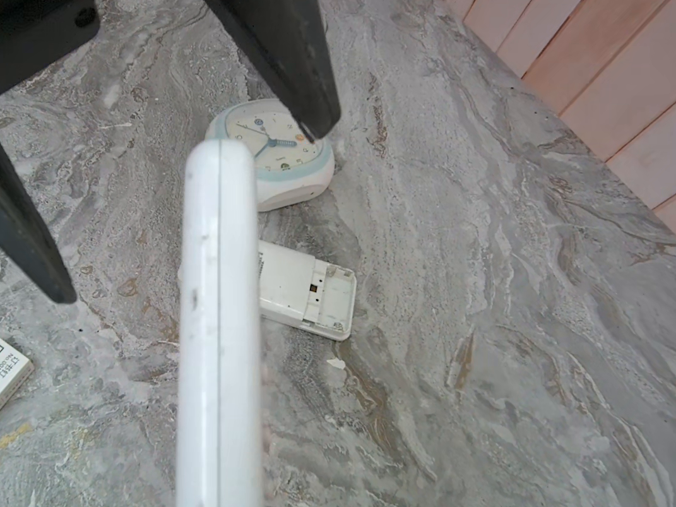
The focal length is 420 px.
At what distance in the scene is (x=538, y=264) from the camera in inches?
16.69

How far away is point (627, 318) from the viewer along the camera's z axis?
420mm

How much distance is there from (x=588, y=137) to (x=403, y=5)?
0.872 ft

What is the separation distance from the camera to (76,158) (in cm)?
32.1

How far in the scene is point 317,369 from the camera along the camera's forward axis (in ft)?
0.970

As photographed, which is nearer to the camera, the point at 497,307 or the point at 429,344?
the point at 429,344

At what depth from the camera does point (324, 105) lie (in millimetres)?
122

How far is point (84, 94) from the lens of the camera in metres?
0.363

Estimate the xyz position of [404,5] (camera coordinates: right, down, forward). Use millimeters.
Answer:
(74, -298, 624)

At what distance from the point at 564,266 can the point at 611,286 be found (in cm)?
3.9

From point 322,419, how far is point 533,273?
0.758ft

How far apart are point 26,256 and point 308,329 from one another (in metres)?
0.231

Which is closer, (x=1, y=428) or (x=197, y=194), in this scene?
(x=197, y=194)

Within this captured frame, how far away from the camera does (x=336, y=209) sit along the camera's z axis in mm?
384

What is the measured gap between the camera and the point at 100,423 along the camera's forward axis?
22.2cm

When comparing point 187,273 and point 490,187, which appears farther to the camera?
point 490,187

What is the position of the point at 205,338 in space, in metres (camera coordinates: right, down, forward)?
(-0.024, 0.015, 0.074)
